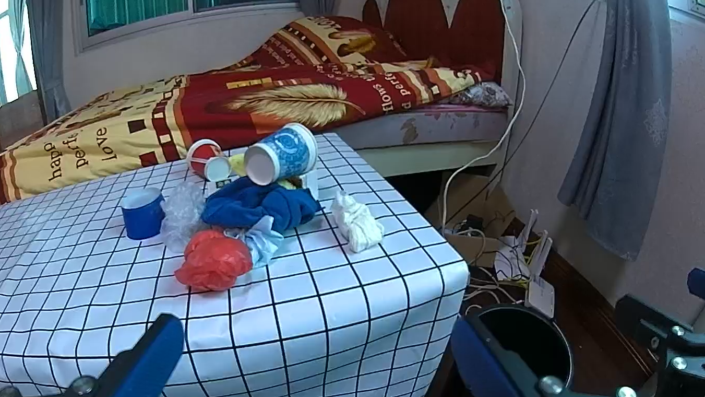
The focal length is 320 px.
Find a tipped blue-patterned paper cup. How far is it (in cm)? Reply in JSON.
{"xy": [282, 154], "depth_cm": 38.3}
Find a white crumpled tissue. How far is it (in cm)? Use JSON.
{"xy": [358, 222], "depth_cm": 38.0}
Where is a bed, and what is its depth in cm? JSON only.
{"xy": [272, 105], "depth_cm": 75.8}
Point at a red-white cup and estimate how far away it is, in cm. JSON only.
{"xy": [206, 160], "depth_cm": 55.0}
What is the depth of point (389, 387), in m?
0.40
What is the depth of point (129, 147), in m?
0.68
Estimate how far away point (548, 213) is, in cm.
90.5
